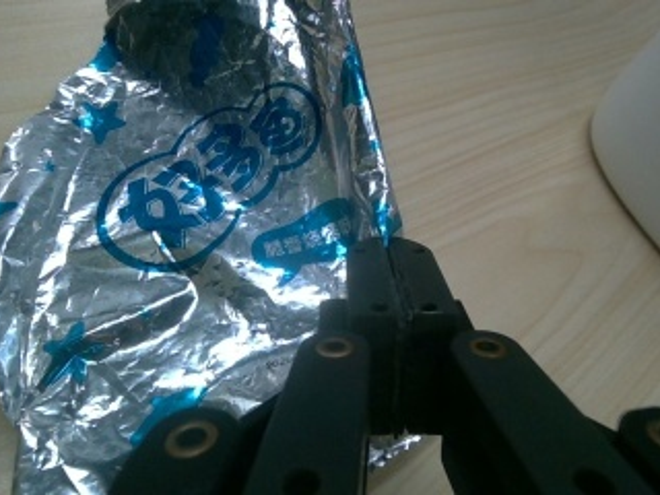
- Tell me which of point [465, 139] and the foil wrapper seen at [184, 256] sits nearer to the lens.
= foil wrapper seen at [184, 256]
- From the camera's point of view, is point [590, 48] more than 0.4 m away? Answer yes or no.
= no
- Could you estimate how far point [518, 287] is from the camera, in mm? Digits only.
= 151
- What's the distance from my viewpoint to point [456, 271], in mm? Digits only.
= 148
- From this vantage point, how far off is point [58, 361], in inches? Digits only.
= 3.3
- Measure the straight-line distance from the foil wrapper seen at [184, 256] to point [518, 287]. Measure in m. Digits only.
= 0.109
